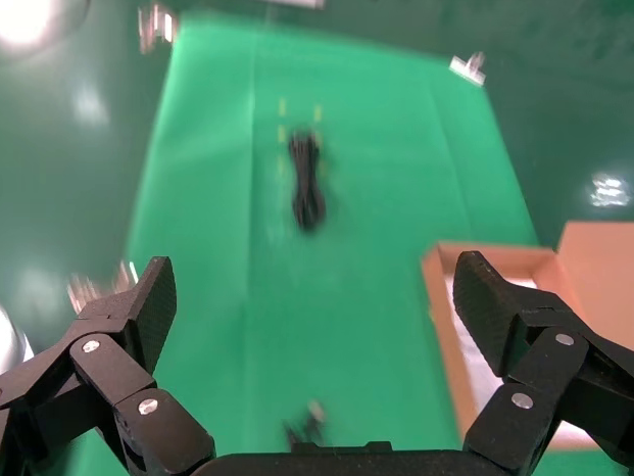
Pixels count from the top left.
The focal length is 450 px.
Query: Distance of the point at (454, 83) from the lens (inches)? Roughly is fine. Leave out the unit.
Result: 35
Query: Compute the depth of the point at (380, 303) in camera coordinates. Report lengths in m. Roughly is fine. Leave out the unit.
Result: 0.58
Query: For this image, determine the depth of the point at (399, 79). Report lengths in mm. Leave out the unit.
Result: 856
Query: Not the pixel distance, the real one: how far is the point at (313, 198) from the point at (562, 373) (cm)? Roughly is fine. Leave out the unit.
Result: 55
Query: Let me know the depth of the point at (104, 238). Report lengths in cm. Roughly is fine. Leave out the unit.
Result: 53
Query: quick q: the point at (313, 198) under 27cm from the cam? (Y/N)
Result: N
